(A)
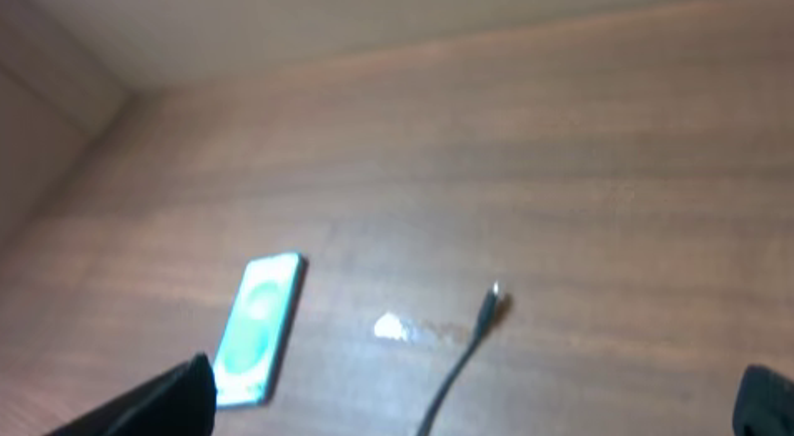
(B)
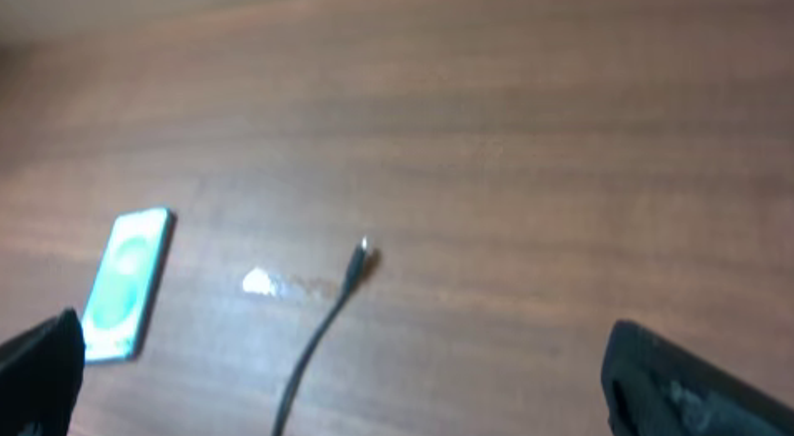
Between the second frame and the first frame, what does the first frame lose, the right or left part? right
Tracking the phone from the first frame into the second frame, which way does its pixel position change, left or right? left
